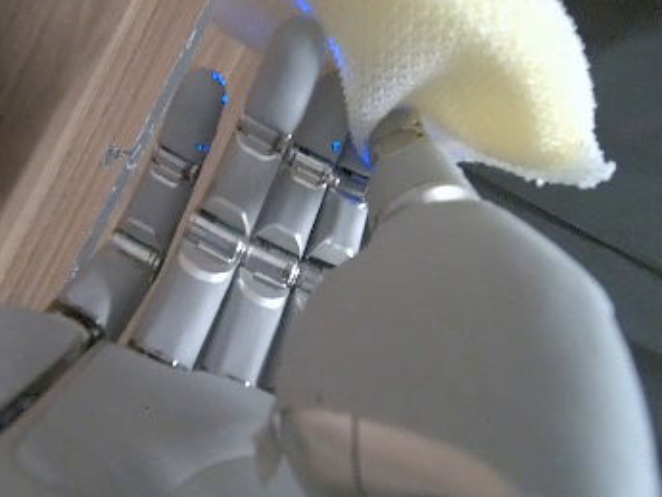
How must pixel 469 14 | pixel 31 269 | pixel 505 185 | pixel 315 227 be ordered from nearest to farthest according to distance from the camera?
pixel 469 14 < pixel 315 227 < pixel 31 269 < pixel 505 185

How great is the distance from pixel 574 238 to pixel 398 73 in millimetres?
532

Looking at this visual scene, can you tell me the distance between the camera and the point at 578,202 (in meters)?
0.569

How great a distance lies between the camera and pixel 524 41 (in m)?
0.101

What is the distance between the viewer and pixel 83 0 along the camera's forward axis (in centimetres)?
16.7

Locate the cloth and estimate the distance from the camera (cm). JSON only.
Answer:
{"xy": [440, 31], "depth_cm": 9.9}

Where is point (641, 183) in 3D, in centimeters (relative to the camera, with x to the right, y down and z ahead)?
(35.2, -6.7, 57.7)

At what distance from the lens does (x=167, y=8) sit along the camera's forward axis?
0.233m

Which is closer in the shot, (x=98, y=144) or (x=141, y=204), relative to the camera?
(x=141, y=204)

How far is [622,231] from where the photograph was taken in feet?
1.886

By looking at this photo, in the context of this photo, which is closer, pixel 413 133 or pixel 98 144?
pixel 413 133

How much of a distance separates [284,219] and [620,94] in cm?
59.3

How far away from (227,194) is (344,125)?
3.6 cm

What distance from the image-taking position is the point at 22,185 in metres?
0.177

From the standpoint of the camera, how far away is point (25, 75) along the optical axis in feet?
0.503

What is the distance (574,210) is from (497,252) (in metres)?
0.560

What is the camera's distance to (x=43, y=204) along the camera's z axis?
19.9cm

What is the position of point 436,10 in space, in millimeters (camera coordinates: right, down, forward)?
(21, -45, 97)
